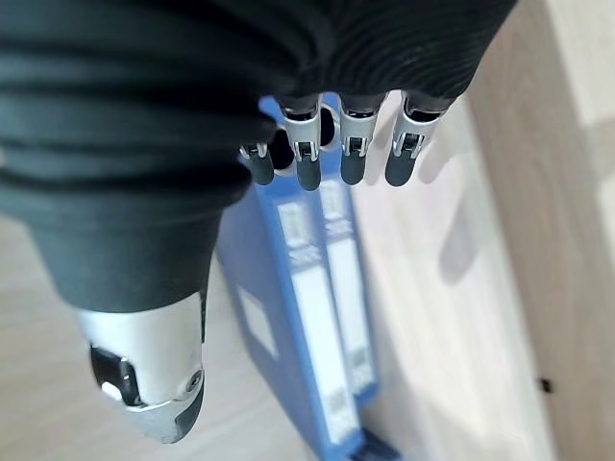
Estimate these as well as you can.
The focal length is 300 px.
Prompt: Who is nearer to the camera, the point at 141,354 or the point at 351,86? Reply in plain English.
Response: The point at 351,86 is closest.

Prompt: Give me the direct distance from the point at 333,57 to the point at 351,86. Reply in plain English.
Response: They're about 0.013 meters apart.

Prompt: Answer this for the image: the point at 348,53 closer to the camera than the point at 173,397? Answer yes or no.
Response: Yes.

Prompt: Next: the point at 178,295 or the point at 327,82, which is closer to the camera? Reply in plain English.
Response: The point at 327,82 is nearer the lens.

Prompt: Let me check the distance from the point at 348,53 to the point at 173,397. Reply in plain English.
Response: Straight line: 0.135 meters.

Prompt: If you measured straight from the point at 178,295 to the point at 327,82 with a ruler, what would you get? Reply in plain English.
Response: Straight line: 0.074 meters.

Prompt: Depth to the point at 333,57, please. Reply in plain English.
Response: 0.063 meters from the camera.

